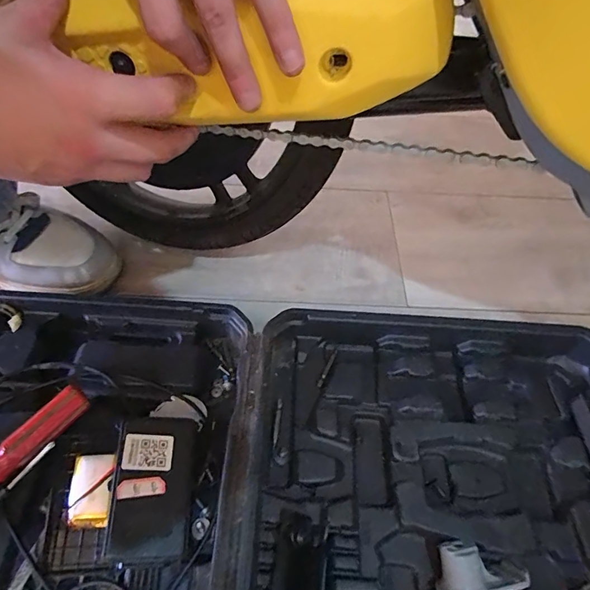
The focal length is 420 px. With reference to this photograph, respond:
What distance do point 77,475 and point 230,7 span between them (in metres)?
0.335

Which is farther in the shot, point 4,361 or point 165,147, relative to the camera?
point 4,361

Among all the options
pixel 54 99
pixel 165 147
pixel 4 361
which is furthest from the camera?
pixel 4 361

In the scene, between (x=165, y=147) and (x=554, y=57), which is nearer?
(x=165, y=147)

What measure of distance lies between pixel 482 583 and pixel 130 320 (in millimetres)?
362

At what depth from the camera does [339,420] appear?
0.370m

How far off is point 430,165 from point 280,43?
44.4cm

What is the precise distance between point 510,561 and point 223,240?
0.384 m

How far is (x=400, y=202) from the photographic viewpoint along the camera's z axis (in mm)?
584

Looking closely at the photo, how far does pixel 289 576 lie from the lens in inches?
11.63

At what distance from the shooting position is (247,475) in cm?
31.6

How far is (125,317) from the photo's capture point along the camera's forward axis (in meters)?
0.410

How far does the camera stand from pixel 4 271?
42.7 centimetres

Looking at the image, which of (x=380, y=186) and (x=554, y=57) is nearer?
(x=554, y=57)

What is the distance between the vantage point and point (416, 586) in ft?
1.034

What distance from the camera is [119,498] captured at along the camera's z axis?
292 mm

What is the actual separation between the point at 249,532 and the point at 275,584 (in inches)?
1.51

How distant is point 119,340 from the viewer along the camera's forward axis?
1.329 feet

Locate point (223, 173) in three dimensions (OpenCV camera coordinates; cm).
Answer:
(-7.8, -13.2, 45.4)

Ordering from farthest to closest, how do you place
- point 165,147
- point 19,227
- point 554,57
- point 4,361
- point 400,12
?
point 19,227 → point 4,361 → point 554,57 → point 165,147 → point 400,12

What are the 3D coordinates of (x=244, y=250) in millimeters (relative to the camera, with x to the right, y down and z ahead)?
(-62, -55, 513)

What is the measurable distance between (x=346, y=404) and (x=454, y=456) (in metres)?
0.101

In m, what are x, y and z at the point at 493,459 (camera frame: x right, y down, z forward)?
(0.171, 0.143, 0.368)
